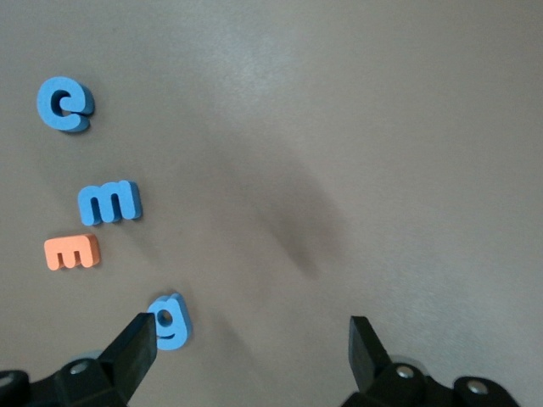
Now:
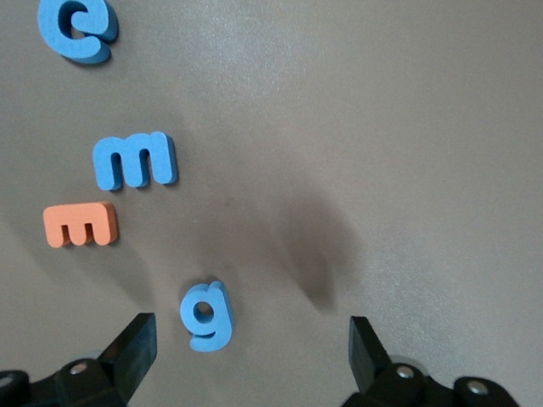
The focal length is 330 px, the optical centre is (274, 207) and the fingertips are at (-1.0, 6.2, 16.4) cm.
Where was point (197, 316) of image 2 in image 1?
[160, 321]
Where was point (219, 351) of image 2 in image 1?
[178, 349]
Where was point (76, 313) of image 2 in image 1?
[71, 321]
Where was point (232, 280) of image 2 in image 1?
[187, 291]
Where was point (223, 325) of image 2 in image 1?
[180, 328]
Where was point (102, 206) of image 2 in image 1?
[86, 237]
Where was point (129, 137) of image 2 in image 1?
[103, 185]
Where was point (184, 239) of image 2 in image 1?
[149, 261]
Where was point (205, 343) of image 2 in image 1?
[167, 343]
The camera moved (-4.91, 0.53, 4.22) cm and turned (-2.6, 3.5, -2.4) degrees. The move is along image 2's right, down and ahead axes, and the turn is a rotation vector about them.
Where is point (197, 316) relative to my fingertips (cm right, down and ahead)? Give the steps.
In image 1: (160, 321)
Lens distortion: small
With the camera's turn undone = (160, 321) rotated by (2.6, -3.5, 2.4) degrees = (134, 302)
Shift in x = 134 − 197 = -63 px
Pixels from centre = 134 − 274 = -140 px
Depth = (focal length × move right − pixels from centre × move ahead) ÷ shift = (330 × (-4.91) − (-140) × 4.22) ÷ (-63) = (-1620.3 − (-590.8)) ÷ (-63) = -1029.5 ÷ (-63) = 16.3 cm
Right of the camera = (x − centre x) × depth ÷ focal length = (197 − 274) × 16.3 ÷ 330 = -3.8 cm
Down from the camera = (y − centre y) × depth ÷ focal length = (316 − 207) × 16.3 ÷ 330 = 5.4 cm
From the fingertips = (right, down, depth) − fingertips = (-3.8, 5.4, 16.3) − (-1.0, 6.2, 16.4) = (-2.8, -0.8, -0.1) cm
Would the fingertips close on that exact spot? maybe
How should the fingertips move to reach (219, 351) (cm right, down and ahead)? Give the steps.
In image 1: (178, 349)
Lens distortion: small
With the camera's turn undone = (178, 349) rotated by (2.6, -3.5, 2.4) degrees = (152, 330)
Shift in x = 152 − 219 = -67 px
Pixels from centre = 152 − 274 = -122 px
Depth = (focal length × move right − pixels from centre × move ahead) ÷ shift = (330 × (-4.91) − (-122) × 4.22) ÷ (-67) = (-1620.3 − (-514.84)) ÷ (-67) = -1105.46 ÷ (-67) = 16.5 cm
Right of the camera = (x − centre x) × depth ÷ focal length = (219 − 274) × 16.5 ÷ 330 = -2.8 cm
Down from the camera = (y − centre y) × depth ÷ focal length = (351 − 207) × 16.5 ÷ 330 = 7.2 cm
From the fingertips = (right, down, depth) − fingertips = (-2.8, 7.2, 16.5) − (-1.0, 6.2, 16.4) = (-1.8, 1.0, 0.1) cm
Would the fingertips close on that exact spot? yes
